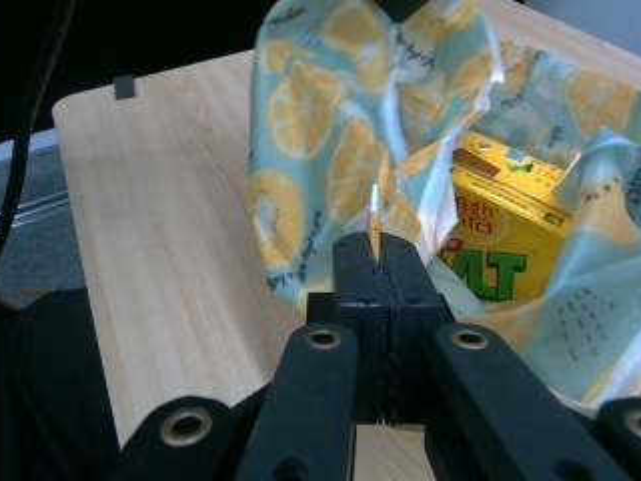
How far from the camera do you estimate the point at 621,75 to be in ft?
1.502

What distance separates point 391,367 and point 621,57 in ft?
1.887

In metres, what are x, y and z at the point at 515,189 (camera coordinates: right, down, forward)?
(0.083, -0.022, 0.182)

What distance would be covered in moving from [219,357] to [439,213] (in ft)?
0.515

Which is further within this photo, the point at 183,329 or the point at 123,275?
the point at 123,275

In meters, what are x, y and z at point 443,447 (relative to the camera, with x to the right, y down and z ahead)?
(0.020, 0.033, 0.069)

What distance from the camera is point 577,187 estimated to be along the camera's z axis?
0.160 meters

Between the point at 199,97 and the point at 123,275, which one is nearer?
the point at 123,275

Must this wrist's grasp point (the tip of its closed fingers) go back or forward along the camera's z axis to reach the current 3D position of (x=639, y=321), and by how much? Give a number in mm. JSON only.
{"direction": "forward", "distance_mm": 26}

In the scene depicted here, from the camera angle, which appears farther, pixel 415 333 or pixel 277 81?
pixel 277 81

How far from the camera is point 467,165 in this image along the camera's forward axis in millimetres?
193

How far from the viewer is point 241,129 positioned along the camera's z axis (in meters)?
0.406

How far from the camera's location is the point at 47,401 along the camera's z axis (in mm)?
330

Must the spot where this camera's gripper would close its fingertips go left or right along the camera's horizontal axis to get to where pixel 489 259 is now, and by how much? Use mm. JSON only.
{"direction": "right", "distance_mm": 67}

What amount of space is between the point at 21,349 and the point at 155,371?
18.0cm

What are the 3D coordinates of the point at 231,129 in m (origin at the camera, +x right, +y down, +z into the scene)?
(-0.083, -0.103, 0.407)

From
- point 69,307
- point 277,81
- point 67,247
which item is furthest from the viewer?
point 67,247

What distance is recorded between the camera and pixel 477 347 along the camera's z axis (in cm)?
6.7

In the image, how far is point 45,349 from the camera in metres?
0.352

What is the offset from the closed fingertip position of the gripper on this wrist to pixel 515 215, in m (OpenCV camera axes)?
(0.068, -0.017, 0.064)

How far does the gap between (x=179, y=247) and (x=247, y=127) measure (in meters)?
0.151

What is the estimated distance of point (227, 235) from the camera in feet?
1.034

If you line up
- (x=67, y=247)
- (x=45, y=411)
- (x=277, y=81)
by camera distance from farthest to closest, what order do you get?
1. (x=67, y=247)
2. (x=45, y=411)
3. (x=277, y=81)

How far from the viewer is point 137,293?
0.928 feet

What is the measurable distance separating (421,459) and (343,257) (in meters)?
0.159

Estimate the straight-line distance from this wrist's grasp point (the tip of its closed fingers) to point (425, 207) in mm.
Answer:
52

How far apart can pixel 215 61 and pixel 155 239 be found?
0.279 metres
